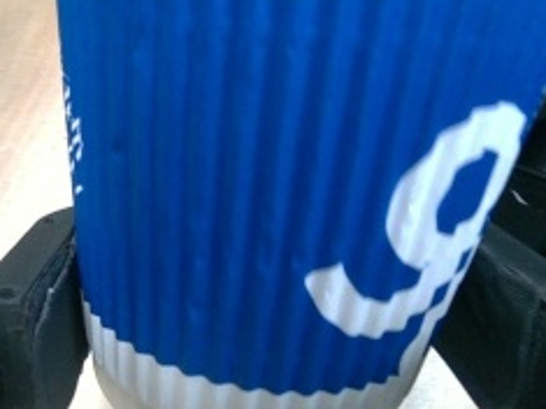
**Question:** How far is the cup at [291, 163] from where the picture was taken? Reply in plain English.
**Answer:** In camera coordinates, the cup at [291, 163] has a depth of 0.051 m.

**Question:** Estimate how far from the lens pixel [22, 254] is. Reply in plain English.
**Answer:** The estimated depth of pixel [22, 254] from the camera is 0.074 m.

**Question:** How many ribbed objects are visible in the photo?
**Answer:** There is one ribbed object visible.

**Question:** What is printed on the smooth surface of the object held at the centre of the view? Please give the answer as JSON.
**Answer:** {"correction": "The surface is ribbed, not smooth.", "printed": "a large white character resembling a 9 or a g"}

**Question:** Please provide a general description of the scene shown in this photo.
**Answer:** A ribbed blue object with a white lower band and a white printed character fills most of the view. Dark gripper parts are visible on either side of it. A pale surface can be seen in the background.

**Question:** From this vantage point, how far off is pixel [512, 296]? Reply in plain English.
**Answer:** Pixel [512, 296] appears at a camera distance of 0.077 m.

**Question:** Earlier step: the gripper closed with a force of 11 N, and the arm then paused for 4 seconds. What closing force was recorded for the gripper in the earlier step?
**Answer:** 11 N

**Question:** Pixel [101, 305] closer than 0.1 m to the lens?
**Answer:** Yes.

